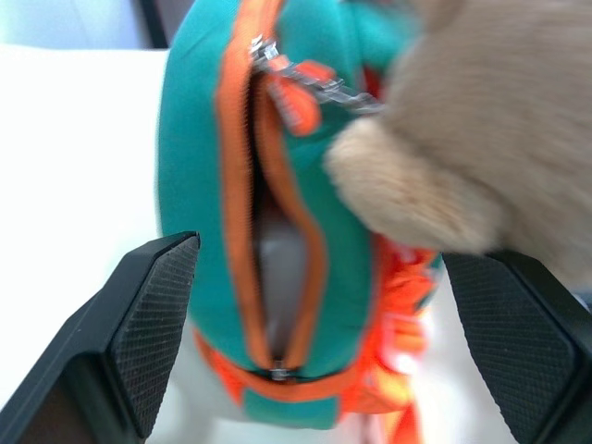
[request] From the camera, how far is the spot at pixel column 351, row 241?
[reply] 11.6 cm
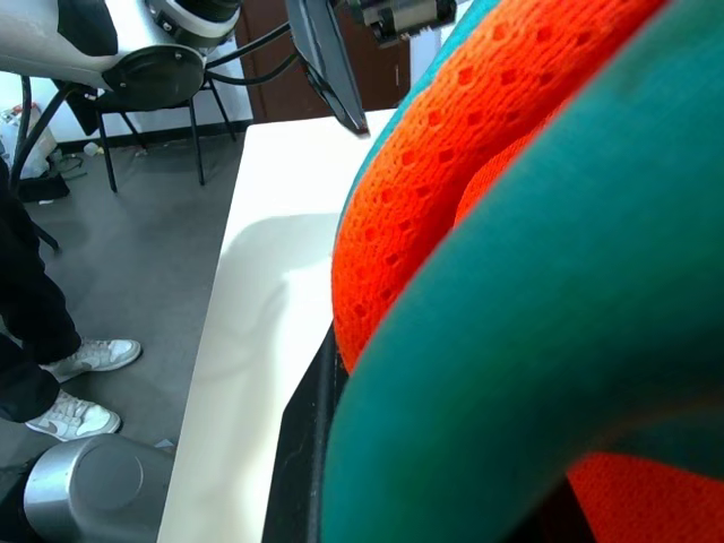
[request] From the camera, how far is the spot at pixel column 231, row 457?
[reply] 28.3 cm
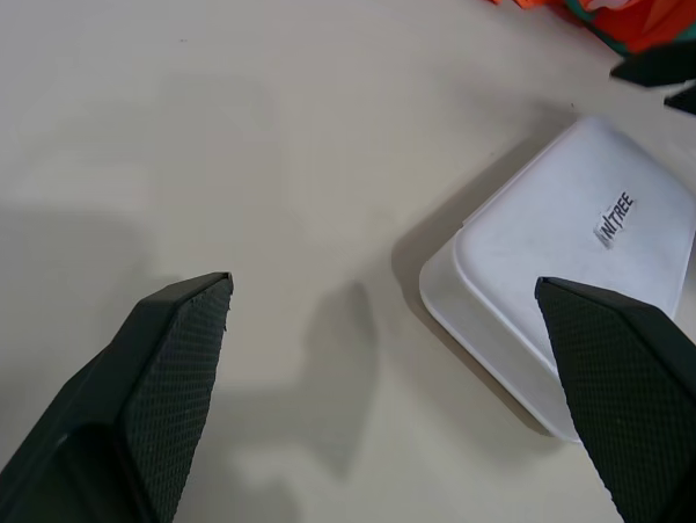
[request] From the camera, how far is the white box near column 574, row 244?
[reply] 17.1 cm
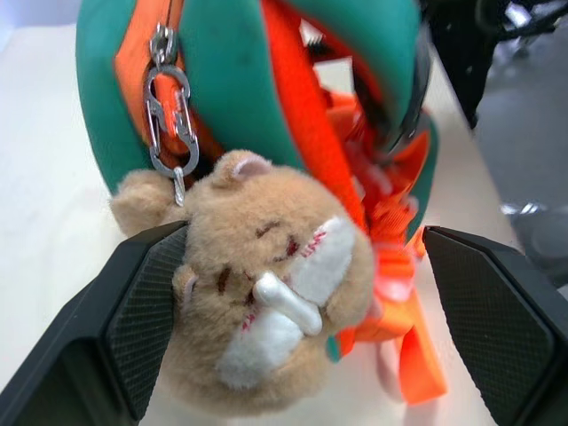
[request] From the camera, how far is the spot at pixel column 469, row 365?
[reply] 8.0 cm
